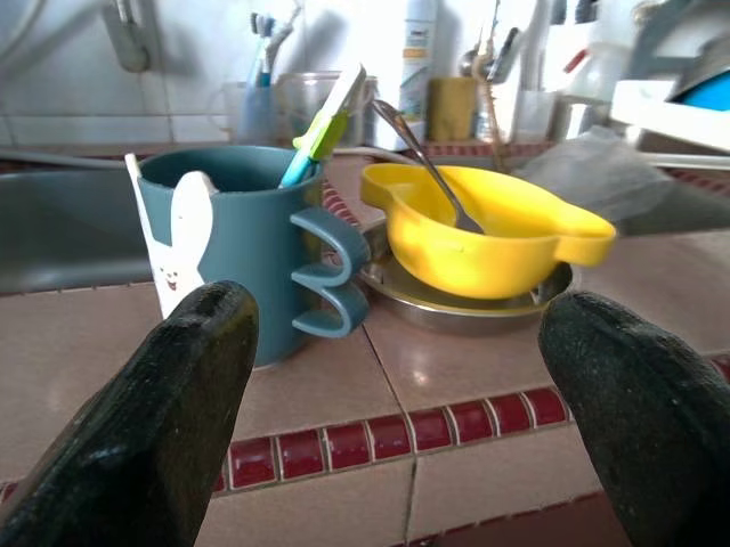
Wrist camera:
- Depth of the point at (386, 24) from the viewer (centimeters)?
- Approx. 55.7 cm.
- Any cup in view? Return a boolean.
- True
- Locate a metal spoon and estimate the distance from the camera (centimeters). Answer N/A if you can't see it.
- (428, 171), 30.0 cm
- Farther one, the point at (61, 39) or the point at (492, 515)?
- The point at (61, 39).
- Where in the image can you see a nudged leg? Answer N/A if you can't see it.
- N/A
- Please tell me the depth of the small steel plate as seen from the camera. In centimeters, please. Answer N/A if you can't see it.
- Approx. 23.4 cm.
